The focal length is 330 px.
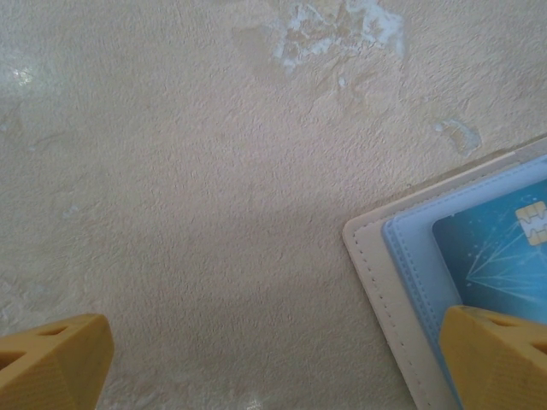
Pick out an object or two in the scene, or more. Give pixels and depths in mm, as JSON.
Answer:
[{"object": "card", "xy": [487, 248], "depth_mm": 96}]

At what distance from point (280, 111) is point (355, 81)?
26 mm

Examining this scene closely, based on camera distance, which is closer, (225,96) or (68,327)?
(68,327)

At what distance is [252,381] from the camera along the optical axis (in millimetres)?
103

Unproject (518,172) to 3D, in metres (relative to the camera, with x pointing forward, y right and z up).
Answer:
(0.100, 0.075, 0.009)

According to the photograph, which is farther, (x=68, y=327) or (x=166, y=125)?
(x=166, y=125)

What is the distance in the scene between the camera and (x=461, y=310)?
8.5 centimetres

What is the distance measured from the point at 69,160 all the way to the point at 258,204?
0.063 metres

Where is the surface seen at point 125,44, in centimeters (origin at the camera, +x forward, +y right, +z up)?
(10.8, -4.7, 5.2)

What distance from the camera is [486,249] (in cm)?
9.6

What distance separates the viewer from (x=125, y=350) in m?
0.105

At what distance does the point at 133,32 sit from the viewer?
0.355 feet

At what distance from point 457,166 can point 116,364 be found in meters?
0.124

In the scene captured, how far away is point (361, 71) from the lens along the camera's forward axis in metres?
0.106

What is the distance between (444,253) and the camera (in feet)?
0.324

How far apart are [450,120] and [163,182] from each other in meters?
0.093

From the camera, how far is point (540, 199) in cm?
9.4

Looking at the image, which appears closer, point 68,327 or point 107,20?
point 68,327
